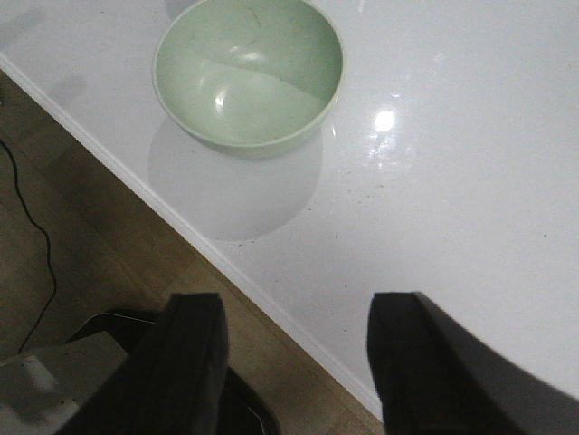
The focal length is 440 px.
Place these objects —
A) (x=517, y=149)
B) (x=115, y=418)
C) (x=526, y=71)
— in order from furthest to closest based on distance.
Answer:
(x=526, y=71), (x=517, y=149), (x=115, y=418)

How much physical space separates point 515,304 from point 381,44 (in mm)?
236

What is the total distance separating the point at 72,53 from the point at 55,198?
0.920 m

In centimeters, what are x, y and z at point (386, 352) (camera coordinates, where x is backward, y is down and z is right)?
(-9.2, 3.0, 2.1)

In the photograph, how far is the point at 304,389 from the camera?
39.87 inches

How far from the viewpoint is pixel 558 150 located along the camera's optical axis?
13.74 inches

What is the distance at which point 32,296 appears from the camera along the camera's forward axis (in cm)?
111.2

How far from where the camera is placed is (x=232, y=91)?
14.23 inches

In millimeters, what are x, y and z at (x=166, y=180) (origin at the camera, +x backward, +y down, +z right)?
(-348, -20, -94)

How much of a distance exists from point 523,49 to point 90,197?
1096mm

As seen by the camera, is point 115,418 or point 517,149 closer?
point 115,418

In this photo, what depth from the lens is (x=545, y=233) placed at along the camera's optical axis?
325 millimetres

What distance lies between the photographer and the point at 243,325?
1066 mm

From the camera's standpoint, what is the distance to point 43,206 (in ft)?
3.922

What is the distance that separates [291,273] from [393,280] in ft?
0.238

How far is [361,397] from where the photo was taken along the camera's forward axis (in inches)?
11.37

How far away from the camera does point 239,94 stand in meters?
0.361

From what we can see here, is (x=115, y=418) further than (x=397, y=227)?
No

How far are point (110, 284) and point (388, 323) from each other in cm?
113.0

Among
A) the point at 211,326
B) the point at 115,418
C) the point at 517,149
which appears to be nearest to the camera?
the point at 115,418

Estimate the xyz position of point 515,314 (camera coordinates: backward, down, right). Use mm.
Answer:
(-305, 73, 155)

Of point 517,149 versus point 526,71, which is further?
point 526,71
